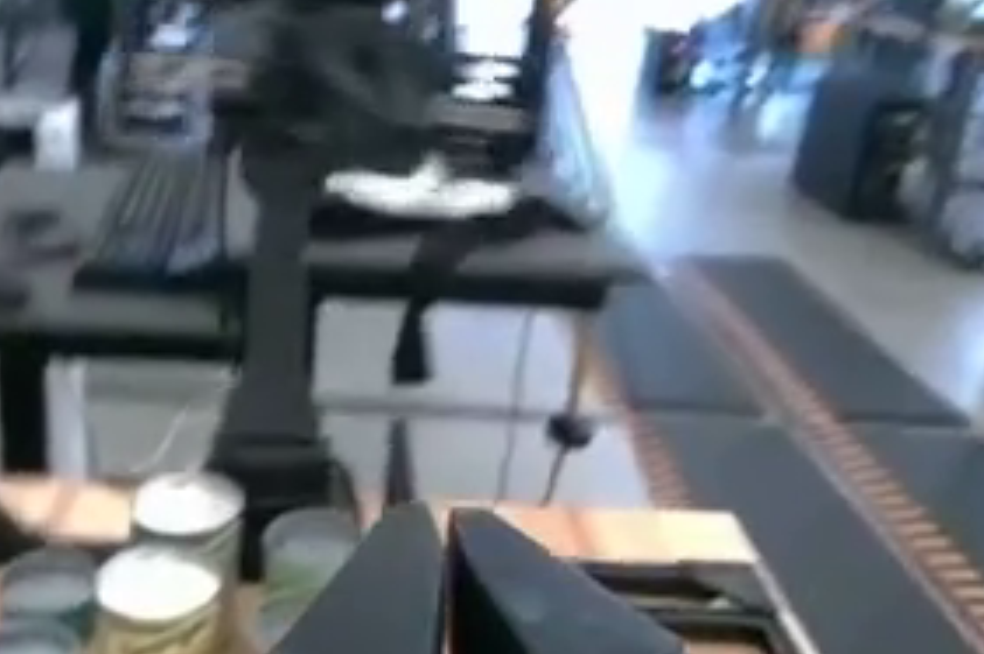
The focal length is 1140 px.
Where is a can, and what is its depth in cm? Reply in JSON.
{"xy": [155, 585], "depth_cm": 62.0}
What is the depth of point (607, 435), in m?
3.114
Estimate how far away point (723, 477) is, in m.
2.952
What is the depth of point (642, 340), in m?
3.793
